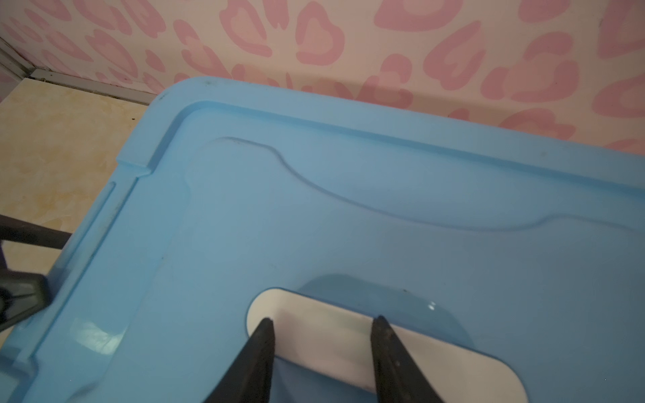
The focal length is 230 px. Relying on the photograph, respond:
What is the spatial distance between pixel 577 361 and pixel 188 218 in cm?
18.5

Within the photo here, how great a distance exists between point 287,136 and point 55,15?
47.3 centimetres

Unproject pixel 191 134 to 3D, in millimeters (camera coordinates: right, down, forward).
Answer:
(-81, -40, 141)

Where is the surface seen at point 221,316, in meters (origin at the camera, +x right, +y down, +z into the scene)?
(-0.045, 0.049, 0.103)

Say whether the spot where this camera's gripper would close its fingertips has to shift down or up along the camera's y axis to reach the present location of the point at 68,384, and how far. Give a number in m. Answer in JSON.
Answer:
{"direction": "down", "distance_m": 0.024}

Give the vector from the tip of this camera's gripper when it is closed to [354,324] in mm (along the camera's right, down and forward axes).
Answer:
(16, -1, 3)

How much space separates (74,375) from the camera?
99mm

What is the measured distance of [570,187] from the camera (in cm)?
11.3

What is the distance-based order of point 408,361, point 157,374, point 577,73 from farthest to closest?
point 577,73 → point 157,374 → point 408,361

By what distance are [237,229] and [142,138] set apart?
8.3cm

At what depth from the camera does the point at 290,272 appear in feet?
0.35

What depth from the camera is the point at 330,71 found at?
27.7 centimetres

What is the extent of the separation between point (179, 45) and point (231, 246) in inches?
13.19

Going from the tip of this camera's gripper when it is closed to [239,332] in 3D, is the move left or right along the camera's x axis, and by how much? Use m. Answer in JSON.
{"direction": "left", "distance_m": 0.035}

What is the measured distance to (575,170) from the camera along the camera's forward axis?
0.363ft

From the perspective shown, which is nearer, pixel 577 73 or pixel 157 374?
pixel 157 374

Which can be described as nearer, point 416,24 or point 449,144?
point 449,144

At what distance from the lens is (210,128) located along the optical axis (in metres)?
0.14

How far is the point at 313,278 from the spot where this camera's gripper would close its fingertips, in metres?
0.02

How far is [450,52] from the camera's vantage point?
22.0 centimetres

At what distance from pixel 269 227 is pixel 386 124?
3.26 inches

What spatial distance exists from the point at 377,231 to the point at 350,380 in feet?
0.20

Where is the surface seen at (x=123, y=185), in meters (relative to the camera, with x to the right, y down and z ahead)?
(-0.114, -0.009, 0.130)

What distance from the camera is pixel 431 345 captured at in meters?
0.09

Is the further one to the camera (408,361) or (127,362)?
(127,362)

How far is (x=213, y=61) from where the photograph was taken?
0.32 metres

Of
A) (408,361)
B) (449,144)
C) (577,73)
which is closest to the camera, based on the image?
(408,361)
